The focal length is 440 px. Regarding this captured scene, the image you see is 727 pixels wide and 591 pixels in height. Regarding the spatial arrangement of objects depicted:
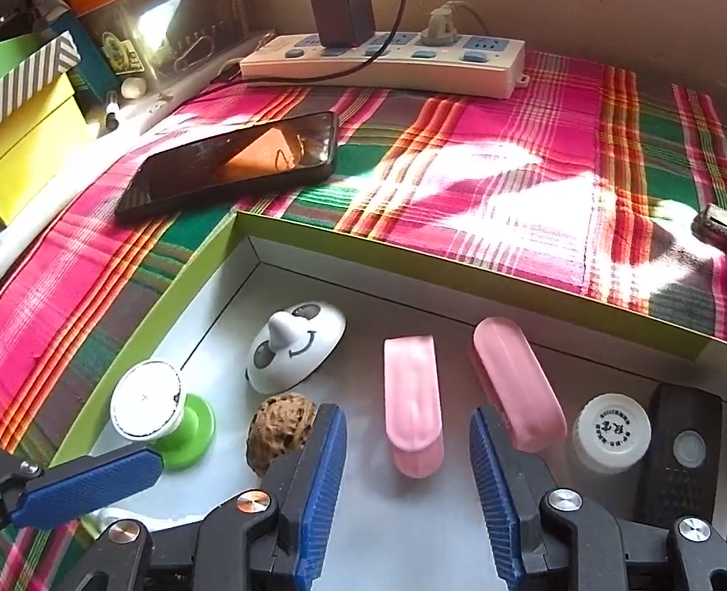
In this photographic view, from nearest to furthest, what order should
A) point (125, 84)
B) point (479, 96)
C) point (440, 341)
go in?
1. point (440, 341)
2. point (479, 96)
3. point (125, 84)

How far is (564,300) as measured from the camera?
0.461 ft

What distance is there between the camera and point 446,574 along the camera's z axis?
121 millimetres

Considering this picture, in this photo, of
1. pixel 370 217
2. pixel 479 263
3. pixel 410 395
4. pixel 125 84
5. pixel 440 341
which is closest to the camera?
pixel 410 395

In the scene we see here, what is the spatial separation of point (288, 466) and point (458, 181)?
0.618ft

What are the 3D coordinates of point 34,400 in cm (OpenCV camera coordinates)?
(-19.4, 5.8, 20.0)

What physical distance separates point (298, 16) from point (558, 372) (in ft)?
1.779

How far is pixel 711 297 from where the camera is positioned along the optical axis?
162 mm

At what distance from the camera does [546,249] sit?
198mm

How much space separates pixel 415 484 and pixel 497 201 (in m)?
0.150

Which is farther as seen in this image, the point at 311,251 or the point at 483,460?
the point at 311,251

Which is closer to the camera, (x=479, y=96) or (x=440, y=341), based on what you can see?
(x=440, y=341)

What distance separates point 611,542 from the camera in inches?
2.35

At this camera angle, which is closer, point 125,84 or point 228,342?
point 228,342

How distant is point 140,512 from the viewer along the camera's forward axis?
0.150 metres

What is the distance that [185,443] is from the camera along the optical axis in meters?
0.160

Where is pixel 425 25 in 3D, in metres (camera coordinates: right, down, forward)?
(0.062, -0.301, 0.422)

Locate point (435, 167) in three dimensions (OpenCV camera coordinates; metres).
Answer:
(0.041, -0.075, 0.247)

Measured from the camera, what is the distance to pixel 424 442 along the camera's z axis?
0.417 ft

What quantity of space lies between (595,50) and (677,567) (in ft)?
1.478

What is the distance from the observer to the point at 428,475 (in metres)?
0.139

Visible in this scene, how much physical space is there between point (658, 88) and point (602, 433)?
33.8cm

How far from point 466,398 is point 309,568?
0.337ft
